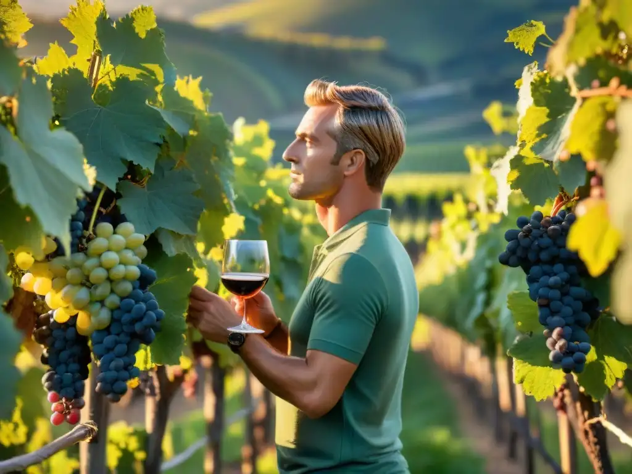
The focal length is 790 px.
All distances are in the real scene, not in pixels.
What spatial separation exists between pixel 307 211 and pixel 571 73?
8.84 metres

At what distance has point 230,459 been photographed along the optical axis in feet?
47.3

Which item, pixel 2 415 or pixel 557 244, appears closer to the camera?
pixel 2 415

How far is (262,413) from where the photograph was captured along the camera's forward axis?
475 inches

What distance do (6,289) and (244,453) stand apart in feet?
28.7

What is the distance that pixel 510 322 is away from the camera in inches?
242

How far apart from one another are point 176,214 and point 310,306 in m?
0.51

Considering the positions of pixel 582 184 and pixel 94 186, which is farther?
pixel 94 186

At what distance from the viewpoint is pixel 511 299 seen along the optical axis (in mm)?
2574

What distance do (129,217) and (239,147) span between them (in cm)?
393

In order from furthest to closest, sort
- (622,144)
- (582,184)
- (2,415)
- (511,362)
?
(511,362)
(582,184)
(2,415)
(622,144)

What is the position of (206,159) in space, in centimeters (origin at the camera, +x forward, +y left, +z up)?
(285, 40, 28)

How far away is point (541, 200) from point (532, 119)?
0.31 metres

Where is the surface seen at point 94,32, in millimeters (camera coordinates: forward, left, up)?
(2479, 696, 643)

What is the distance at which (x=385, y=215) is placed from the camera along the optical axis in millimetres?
2703

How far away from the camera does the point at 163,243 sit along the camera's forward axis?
2.47 meters

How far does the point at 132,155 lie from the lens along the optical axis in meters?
2.34

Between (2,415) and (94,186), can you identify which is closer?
(2,415)

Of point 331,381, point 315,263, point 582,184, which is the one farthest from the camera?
point 315,263

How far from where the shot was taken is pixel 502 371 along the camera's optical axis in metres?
10.7

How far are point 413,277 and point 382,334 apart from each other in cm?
32

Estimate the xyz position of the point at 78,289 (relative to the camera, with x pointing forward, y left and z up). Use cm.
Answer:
(207, 62, -14)

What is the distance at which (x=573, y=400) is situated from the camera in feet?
12.9
